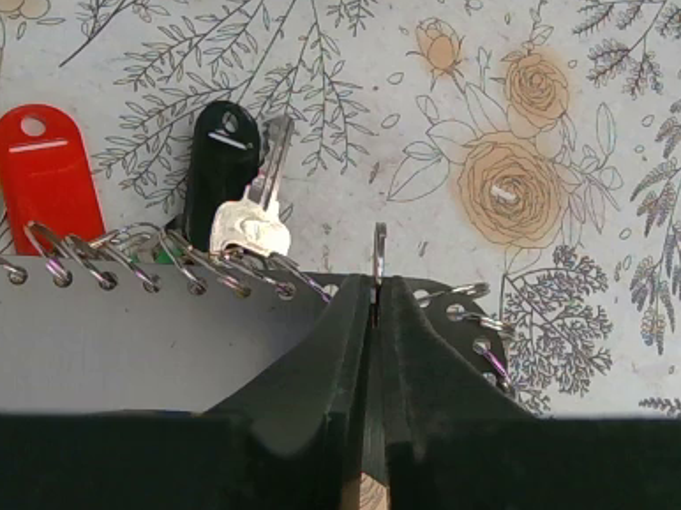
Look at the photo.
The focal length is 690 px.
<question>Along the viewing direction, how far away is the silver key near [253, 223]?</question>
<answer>~19.0 cm</answer>
